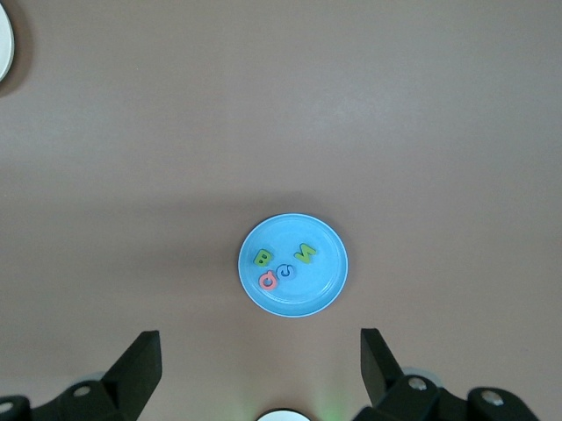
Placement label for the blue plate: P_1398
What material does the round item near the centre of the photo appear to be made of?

Probably plastic

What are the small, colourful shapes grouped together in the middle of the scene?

They appear to be small toy letters.

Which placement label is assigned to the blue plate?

P_1398

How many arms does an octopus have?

Eight arms

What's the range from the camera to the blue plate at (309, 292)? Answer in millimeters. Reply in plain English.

It's roughly 643 mm from the lens.

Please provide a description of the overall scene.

A round blue plate holding a few small, colourful letter shapes rests on a plain greyish-beige surface. Two dark gripper fingers reach in from the lower corners. Parts of white, rounded objects are visible at the left and bottom edges.

